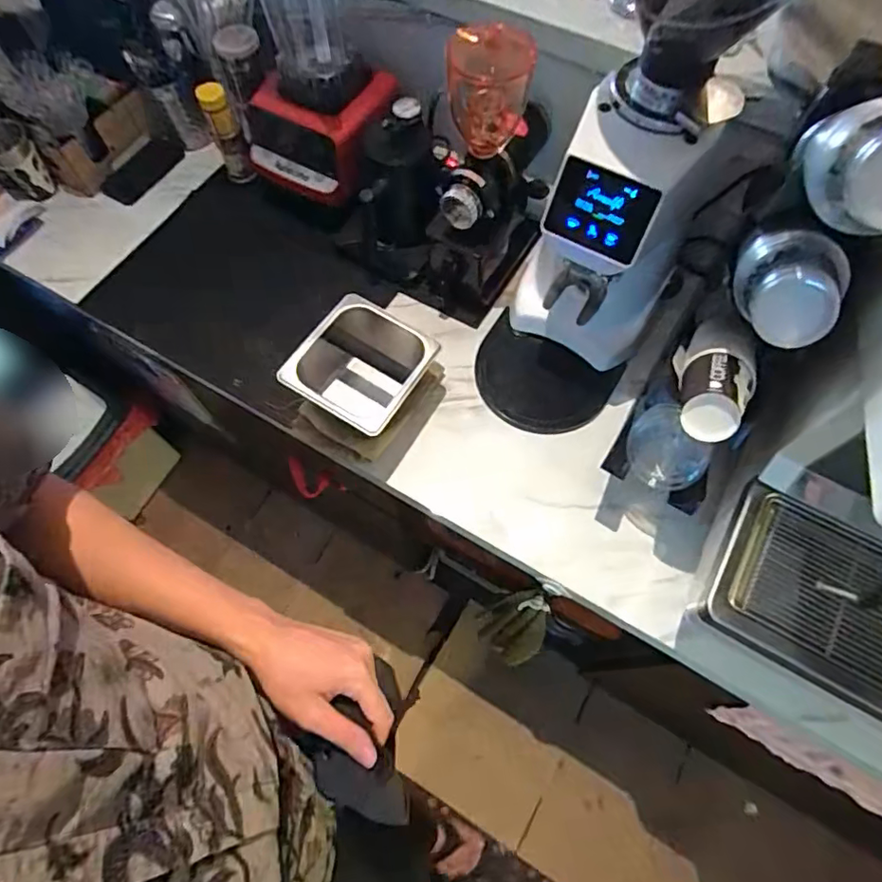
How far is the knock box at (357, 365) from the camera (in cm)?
80.0
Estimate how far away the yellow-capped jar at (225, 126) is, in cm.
93.6
